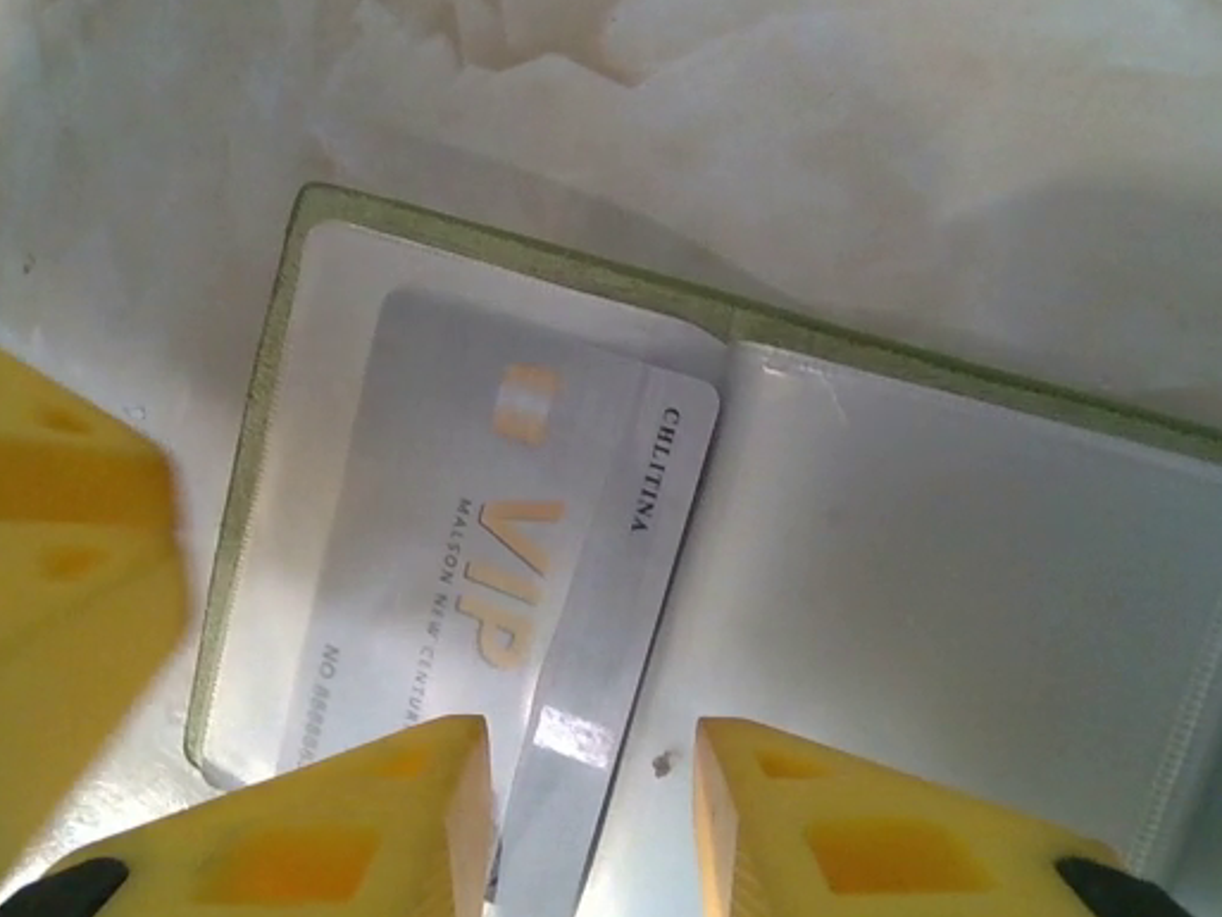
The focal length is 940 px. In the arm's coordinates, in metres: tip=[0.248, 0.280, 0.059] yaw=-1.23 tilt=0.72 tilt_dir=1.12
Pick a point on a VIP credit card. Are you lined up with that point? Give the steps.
VIP credit card: at (522, 465)
Where the gripper would land if lowered straight down: (740, 682)
Offset right in the image ~ -0.032 m
Offset up in the image ~ 0.029 m
Image right, in the arm's axes = (cos(yaw), sin(yaw)) = (cos(-1.23), sin(-1.23)) = (0.334, -0.942)
Image up, in the arm's axes = (-sin(yaw), cos(yaw)) = (0.942, 0.334)
Move = offset right * image right + offset up * image up = -0.032 * (0.334, -0.942) + 0.029 * (0.942, 0.334) = (0.017, 0.040) m
Target = tip + move = (0.248, 0.280) + (0.017, 0.040) = (0.265, 0.320) m
Length of the move = sqrt(0.017**2 + 0.040**2) = 0.043 m
Lined up (within 0.02 m)? 0.043 >= 0.02, so no
